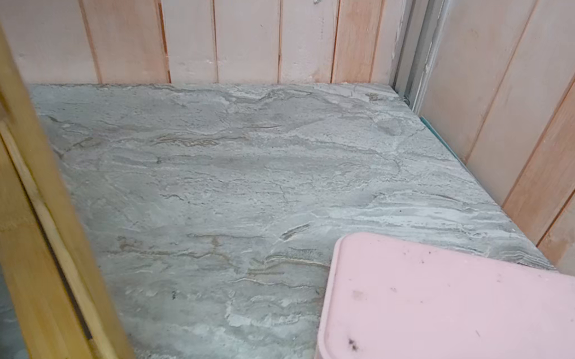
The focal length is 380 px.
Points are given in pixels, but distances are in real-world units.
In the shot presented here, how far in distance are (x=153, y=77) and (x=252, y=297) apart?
287 mm

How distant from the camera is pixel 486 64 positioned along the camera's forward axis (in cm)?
38.1

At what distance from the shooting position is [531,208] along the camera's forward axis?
0.33 metres

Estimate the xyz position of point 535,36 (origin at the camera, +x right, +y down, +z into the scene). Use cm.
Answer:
(22.3, -12.0, 32.4)

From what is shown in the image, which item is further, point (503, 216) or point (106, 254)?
point (503, 216)

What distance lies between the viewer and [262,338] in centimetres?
20.4

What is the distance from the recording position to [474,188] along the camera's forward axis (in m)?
0.32

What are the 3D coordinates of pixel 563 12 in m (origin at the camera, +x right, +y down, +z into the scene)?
(0.228, -0.129, 0.296)

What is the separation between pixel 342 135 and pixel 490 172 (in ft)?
0.54

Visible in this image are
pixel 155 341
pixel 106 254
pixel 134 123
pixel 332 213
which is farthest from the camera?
pixel 134 123

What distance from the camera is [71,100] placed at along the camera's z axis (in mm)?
388

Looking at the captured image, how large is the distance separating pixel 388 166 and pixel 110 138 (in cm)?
23.3

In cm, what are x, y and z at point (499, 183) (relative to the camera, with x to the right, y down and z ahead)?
(22.3, 0.2, 37.0)

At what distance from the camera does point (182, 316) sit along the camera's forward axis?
0.21 m

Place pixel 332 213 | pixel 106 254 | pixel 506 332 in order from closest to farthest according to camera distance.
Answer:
pixel 506 332
pixel 106 254
pixel 332 213

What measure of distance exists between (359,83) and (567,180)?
26.5 cm

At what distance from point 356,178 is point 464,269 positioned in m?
0.14

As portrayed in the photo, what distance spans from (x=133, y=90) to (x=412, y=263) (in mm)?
322

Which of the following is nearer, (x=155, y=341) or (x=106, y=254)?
(x=155, y=341)

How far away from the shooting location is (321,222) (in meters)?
0.28

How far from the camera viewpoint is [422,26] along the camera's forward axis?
44.5 centimetres

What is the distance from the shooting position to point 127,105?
38.9 cm

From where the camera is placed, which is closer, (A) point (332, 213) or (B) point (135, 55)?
(A) point (332, 213)
